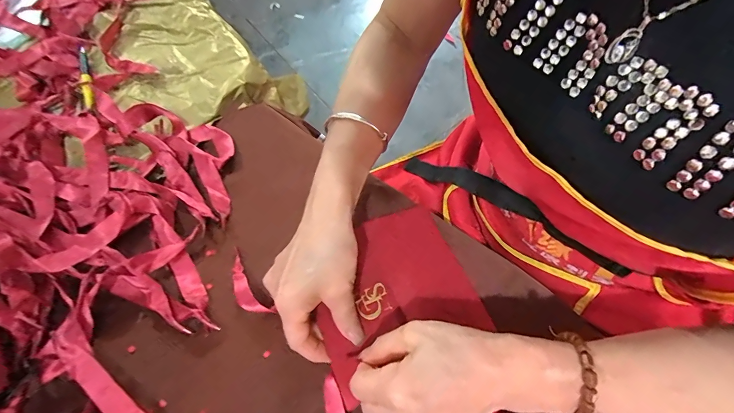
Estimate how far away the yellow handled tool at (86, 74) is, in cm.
44.5
